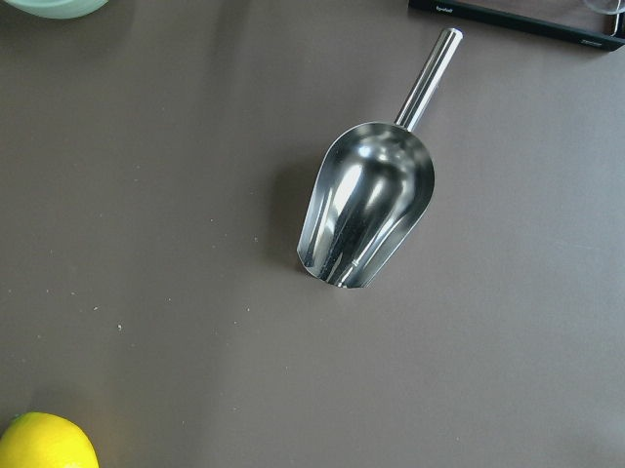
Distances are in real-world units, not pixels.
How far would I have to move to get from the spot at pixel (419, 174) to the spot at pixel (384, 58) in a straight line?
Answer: 126 millimetres
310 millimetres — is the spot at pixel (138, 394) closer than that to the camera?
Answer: No
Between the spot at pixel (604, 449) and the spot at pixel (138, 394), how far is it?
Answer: 420 millimetres
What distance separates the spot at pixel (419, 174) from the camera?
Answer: 383 millimetres
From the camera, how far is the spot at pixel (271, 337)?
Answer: 403 millimetres
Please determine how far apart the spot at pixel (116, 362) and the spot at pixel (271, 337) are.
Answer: 137 millimetres
